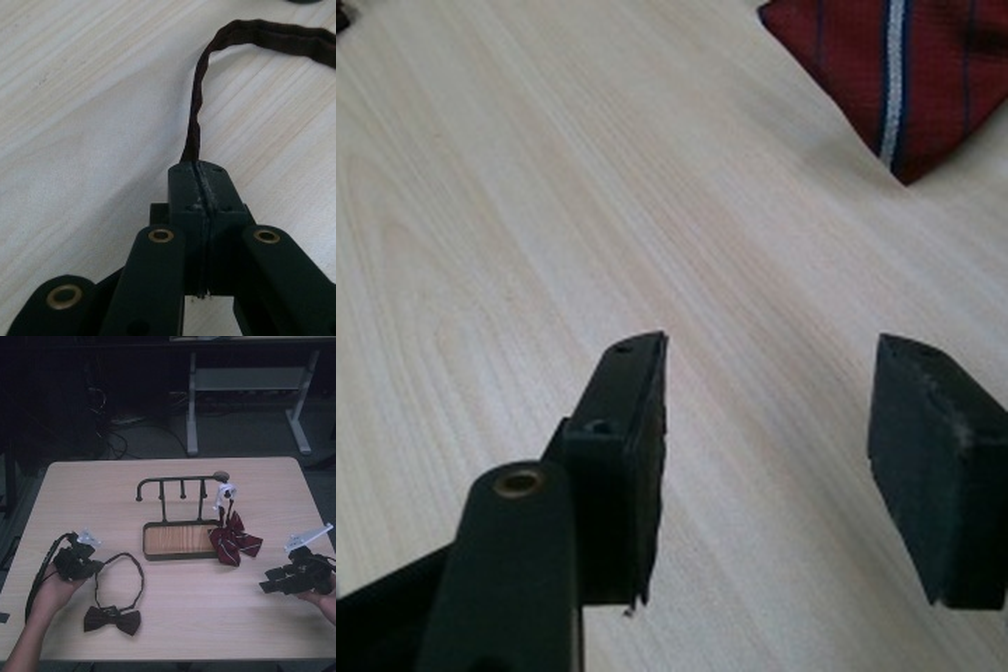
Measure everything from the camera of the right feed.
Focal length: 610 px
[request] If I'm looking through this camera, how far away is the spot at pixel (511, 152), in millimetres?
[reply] 217 mm
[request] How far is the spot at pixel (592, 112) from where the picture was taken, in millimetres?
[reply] 210 mm
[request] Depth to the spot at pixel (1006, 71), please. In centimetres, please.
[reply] 14.8 cm
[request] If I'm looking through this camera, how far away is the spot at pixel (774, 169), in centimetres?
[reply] 17.9 cm
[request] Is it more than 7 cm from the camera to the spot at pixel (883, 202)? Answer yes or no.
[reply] yes
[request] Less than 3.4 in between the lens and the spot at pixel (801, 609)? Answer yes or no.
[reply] no
